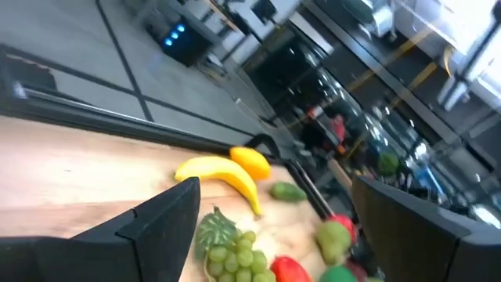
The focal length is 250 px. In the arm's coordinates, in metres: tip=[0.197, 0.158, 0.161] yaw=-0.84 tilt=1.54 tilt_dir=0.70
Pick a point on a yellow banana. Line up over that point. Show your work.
Yellow banana: at (209, 168)
Going straight down, the gripper lands: below the image
Offset right in the image ≈ 0.038 m
Offset up in the image ≈ 0.251 m
Image right, in the arm's axes = (cos(yaw), sin(yaw)) = (cos(-0.84), sin(-0.84)) = (0.667, -0.745)
Image up, in the arm's axes = (-sin(yaw), cos(yaw)) = (0.745, 0.667)
Move = offset right × image right + offset up × image up = 0.038 × (0.667, -0.745) + 0.251 × (0.745, 0.667) = (0.212, 0.139) m
Goal = tip + move = (0.197, 0.158) + (0.212, 0.139) = (0.409, 0.297) m
Length of the move = √(0.212² + 0.139²) = 0.254 m
Lined up to begin with (within 0.02 m)? 0.254 ≥ 0.02, so no
